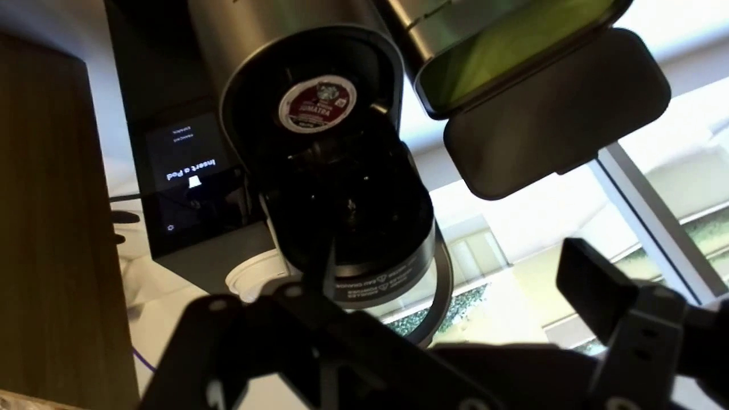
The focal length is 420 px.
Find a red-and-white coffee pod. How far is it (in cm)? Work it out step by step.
Pixel: (317, 105)
Edges: (278, 118), (357, 91)
Size in pixels = √((357 - 278)² + (118 - 91)²) = 83 px
Physical size ≈ 5.2 cm
Depth = focal length · physical size / size in pixels = 420 · 5.2 / 83 = 26.3 cm
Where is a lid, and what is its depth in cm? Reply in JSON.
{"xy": [364, 222], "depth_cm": 28.6}
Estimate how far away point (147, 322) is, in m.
0.904
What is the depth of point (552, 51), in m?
0.472
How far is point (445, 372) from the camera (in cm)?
7.6
